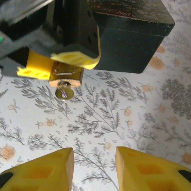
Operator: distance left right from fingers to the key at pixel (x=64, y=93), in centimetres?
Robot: 2.5 centimetres left
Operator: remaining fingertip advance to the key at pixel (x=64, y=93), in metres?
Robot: 0.052 metres
